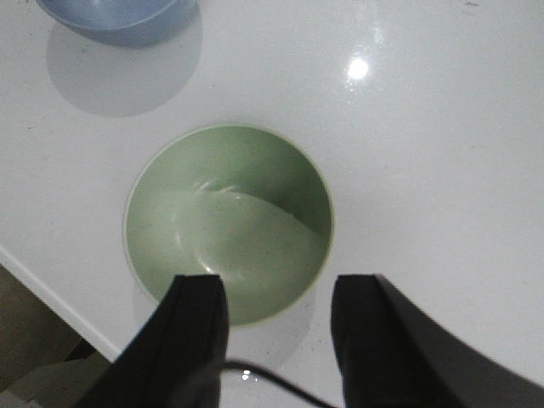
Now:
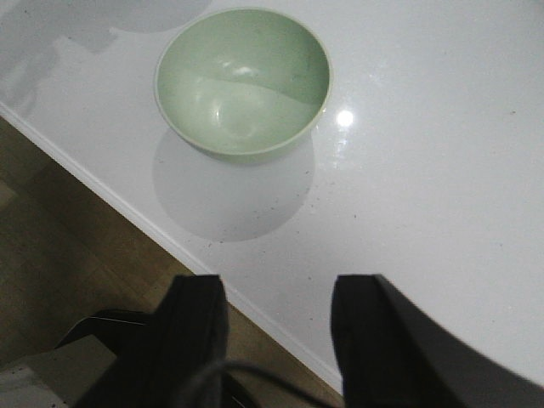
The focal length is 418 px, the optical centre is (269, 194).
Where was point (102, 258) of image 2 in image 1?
hidden
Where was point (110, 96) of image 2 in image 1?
[81, 202]
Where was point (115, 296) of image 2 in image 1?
hidden
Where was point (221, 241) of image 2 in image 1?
hidden
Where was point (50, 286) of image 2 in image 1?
hidden
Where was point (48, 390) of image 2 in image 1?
out of view
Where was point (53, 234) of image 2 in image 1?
hidden
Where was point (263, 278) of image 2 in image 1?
out of view
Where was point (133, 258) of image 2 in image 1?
hidden
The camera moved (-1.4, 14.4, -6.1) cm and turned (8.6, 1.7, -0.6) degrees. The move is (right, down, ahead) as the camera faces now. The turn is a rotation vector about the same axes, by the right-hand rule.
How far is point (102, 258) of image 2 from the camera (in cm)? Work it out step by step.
In image 1: hidden, so can't triangulate
Depth: about 104.5 cm
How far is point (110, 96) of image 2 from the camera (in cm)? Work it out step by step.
In image 1: (81, 202)
Lens distortion: small
Corrected for the turn = (81, 202) rotated by (-8.6, -1.7, 0.6) degrees = (63, 264)
Parallax in y = 264 - 96 = 168 px
Pixels from centre = 264 - 194 = 70 px
Depth = (focal length * move down - pixels from centre * move ahead) / parallax = (418 * 14.4 - 70 * (-6.1)) / 168 = (6019.2 - (-427)) / 168 = 6446.2 / 168 = 38.4 cm
